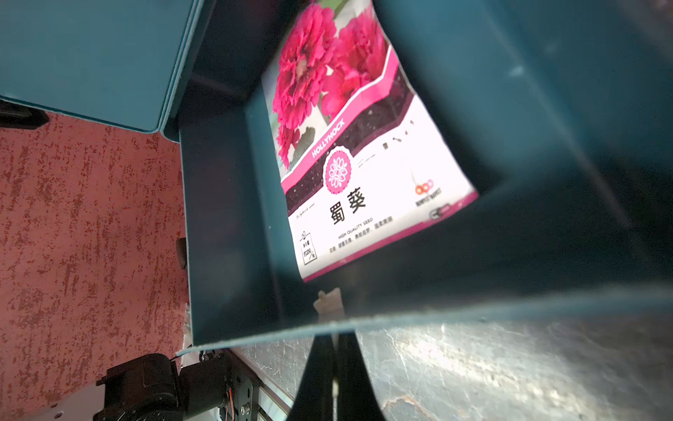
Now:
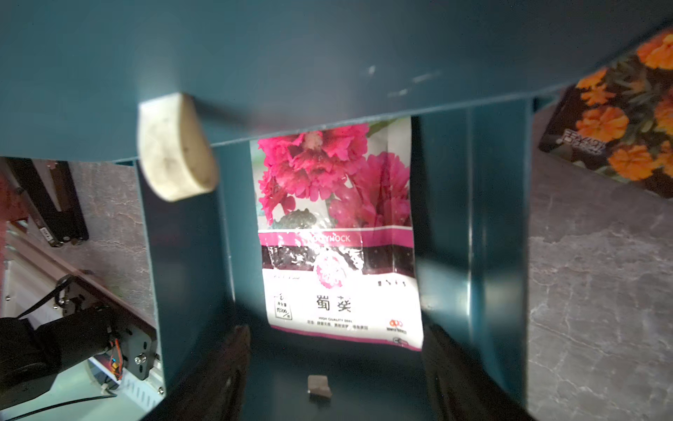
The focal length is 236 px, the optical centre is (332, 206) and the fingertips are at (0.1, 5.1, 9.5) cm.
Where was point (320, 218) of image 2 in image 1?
[317, 126]
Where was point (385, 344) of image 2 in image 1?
[421, 230]
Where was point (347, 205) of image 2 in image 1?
[333, 91]
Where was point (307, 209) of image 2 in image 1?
[307, 127]
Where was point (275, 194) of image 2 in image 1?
[287, 138]
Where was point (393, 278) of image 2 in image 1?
[400, 131]
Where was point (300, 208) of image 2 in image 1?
[303, 132]
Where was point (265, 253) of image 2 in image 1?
[288, 201]
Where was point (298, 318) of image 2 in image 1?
[321, 251]
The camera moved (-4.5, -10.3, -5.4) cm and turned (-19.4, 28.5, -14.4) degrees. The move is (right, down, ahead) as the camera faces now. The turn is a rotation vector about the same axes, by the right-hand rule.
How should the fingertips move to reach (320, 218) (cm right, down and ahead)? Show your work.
Match in image 1: (317, 126)
Lens distortion: small
Without the rotation = (317, 126) rotated by (19.4, -28.5, 14.4) degrees = (209, -26)
Disparity in y = -26 - 218 = -244 px
Pixels from centre = -26 - 206 = -232 px
Depth = (focal length * move down - pixels from centre * move ahead) / disparity = (236 * (-10.3) - (-232) * (-5.4)) / (-244) = (-2430.8 - 1252.8) / (-244) = -3683.6 / (-244) = 15.1 cm
Right of the camera = (x - centre x) * depth / focal length = (320 - 332) * 15.1 / 236 = -0.8 cm
Down from the camera = (y - centre y) * depth / focal length = (218 - 206) * 15.1 / 236 = 0.8 cm
Offset = (right, down, depth) - fingertips = (-0.8, 0.8, 15.1) - (0.1, 5.1, 9.5) = (-0.9, -4.3, 5.6) cm
Between the fingers? no
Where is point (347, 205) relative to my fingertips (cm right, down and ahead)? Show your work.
Match in image 1: (333, 91)
Lens distortion: small
Without the rotation = (333, 91) rotated by (19.4, -28.5, 14.4) degrees = (243, -69)
Disparity in y = -69 - 205 = -274 px
Pixels from centre = -69 - 206 = -275 px
Depth = (focal length * move down - pixels from centre * move ahead) / disparity = (236 * (-10.3) - (-275) * (-5.4)) / (-274) = (-2430.8 - 1485) / (-274) = -3915.8 / (-274) = 14.3 cm
Right of the camera = (x - centre x) * depth / focal length = (347 - 332) * 14.3 / 236 = 0.9 cm
Down from the camera = (y - centre y) * depth / focal length = (205 - 206) * 14.3 / 236 = -0.1 cm
Offset = (right, down, depth) - fingertips = (0.9, -0.1, 14.3) - (0.1, 5.1, 9.5) = (0.8, -5.2, 4.8) cm
Between the fingers? no
